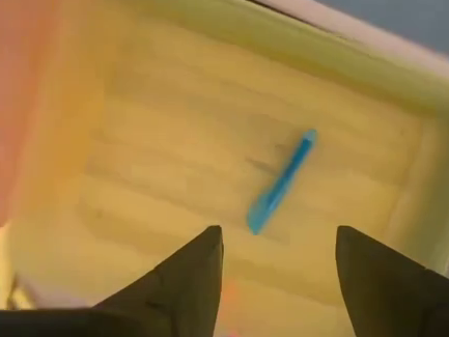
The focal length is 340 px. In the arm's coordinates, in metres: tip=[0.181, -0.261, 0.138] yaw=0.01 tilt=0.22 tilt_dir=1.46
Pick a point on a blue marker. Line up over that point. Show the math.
Blue marker: pixel (281, 195)
Spot straight below the gripper: (257, 179)
Gap right in the picture ≈ 0.019 m
Gap up in the picture ≈ -0.011 m
Picture right, in the arm's axes = (cos(yaw), sin(yaw)) = (cos(0.01), sin(0.01)) = (1.000, 0.010)
Picture up, in the arm's axes = (-sin(yaw), cos(yaw)) = (-0.010, 1.000)
Move = gap right × picture right + gap up × picture up = 0.019 × (1.000, 0.010) + (-0.011) × (-0.010, 1.000) = (0.019, -0.011) m
Target = tip + move = (0.181, -0.261) + (0.019, -0.011) = (0.200, -0.272) m
Distance to move = √(0.019² + (-0.011)²) = 0.022 m
Lined up before the move (within 0.02 m)? 0.022 ≥ 0.02, so no
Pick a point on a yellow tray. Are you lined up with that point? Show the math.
Yellow tray: pixel (129, 202)
Spot straight below the gripper: (257, 179)
Gap right in the picture ≈ -0.098 m
Gap up in the picture ≈ -0.017 m
Picture right, in the arm's axes = (cos(yaw), sin(yaw)) = (cos(0.01), sin(0.01)) = (1.000, 0.010)
Picture up, in the arm's axes = (-sin(yaw), cos(yaw)) = (-0.010, 1.000)
Move = gap right × picture right + gap up × picture up = -0.098 × (1.000, 0.010) + (-0.017) × (-0.010, 1.000) = (-0.098, -0.018) m
Target = tip + move = (0.181, -0.261) + (-0.098, -0.018) = (0.083, -0.279) m
Distance to move = √((-0.098)² + (-0.018)²) = 0.100 m
Lined up (within 0.02 m)? 0.100 ≥ 0.02, so no
